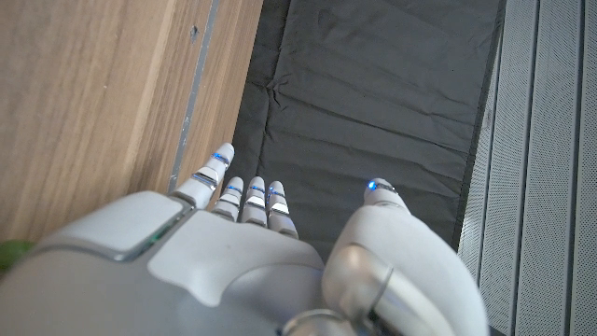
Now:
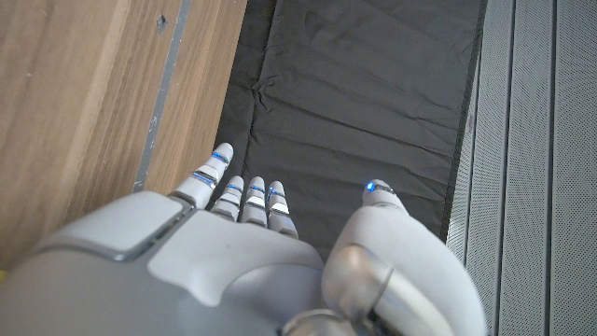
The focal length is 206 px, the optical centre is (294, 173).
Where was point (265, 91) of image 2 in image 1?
[279, 89]
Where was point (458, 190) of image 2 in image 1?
[474, 186]
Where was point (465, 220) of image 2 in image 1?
[481, 216]
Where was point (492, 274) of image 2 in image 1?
[510, 274]
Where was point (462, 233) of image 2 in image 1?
[477, 229]
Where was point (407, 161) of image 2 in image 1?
[420, 158]
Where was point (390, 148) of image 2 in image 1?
[403, 145]
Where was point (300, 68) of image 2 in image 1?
[313, 66]
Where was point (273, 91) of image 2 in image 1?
[287, 89]
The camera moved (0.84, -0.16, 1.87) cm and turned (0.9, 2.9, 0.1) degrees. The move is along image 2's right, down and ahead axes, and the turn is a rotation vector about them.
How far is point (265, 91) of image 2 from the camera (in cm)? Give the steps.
Match in image 1: (279, 89)
Lens distortion: small, but non-square pixels can throw off triangulation
Estimated depth ~ 59.9 cm
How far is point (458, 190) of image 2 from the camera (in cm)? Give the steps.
Match in image 1: (474, 186)
Lens distortion: small
Without the rotation = (474, 186) rotated by (-0.9, -2.9, -0.1) degrees = (457, 188)
Parallax in y = 188 - 190 = -2 px, too small to triangulate
Estimated depth ~ 146.8 cm
